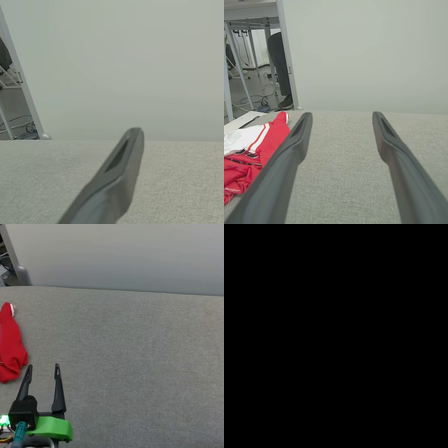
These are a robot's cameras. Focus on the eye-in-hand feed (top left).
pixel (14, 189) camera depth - 45.2cm
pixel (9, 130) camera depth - 170.4cm
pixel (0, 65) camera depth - 303.0cm
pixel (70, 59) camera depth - 80.8cm
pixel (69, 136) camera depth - 94.8cm
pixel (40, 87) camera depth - 90.8cm
